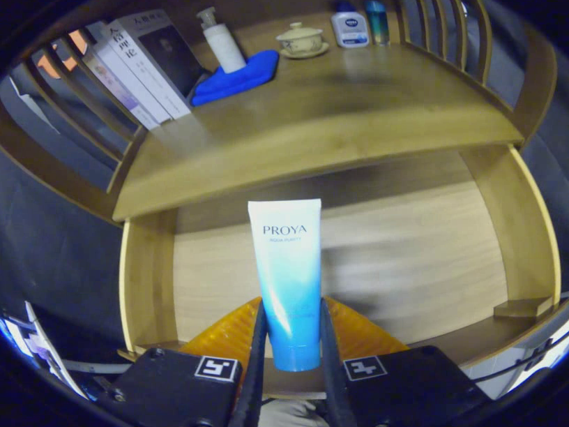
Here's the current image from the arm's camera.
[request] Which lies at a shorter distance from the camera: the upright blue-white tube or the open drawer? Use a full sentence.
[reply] Of the open drawer and the upright blue-white tube, the one nearer the lens is the upright blue-white tube.
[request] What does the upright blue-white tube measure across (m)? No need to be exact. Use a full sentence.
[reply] The width of the upright blue-white tube is 0.03 meters.
